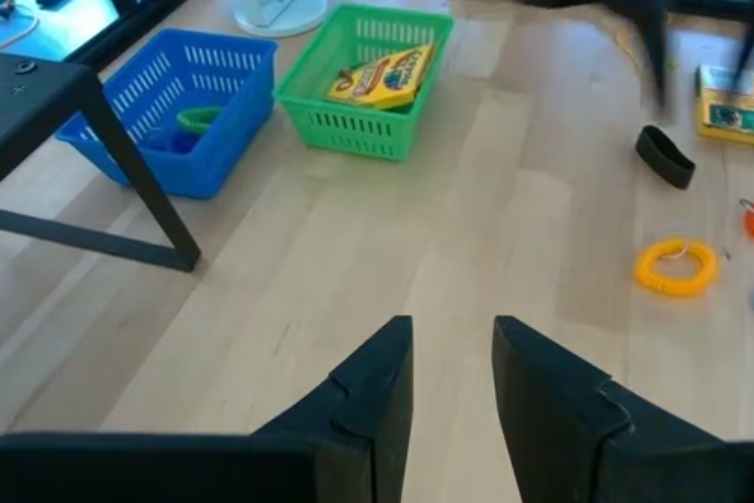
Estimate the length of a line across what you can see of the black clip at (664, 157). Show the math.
Physical span ≈ 5.6 cm
Edges: (641, 133), (690, 183)
Apparent span = √((690 − 641)² + (183 − 133)²) = 70 px
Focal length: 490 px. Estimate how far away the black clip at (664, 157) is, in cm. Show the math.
Distance = focal length × physical span / apparent span = 490 × 5.6 / 70 = 39.2 cm
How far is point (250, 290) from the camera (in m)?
0.332
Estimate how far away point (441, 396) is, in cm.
28.5
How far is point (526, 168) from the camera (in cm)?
40.0
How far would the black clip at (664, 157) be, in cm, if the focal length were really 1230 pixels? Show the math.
Distance = focal length × physical span / apparent span = 1230 × 5.6 / 70 = 98.4 cm
